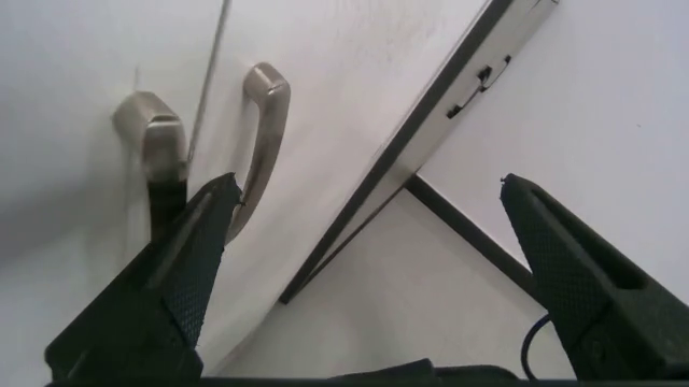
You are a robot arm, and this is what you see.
How much farther into the scene does point (441, 166) lie than point (637, 109) (cm)? Just the number.
Answer: 31.3
Depth reading at point (577, 131) (cm)? Just the number.
Answer: 93.1
What is the depth value of point (482, 177) (cm)? Just the number.
Answer: 111.1
Give me the depth of point (530, 146). Give it in cm. Just the number.
Answer: 100.4
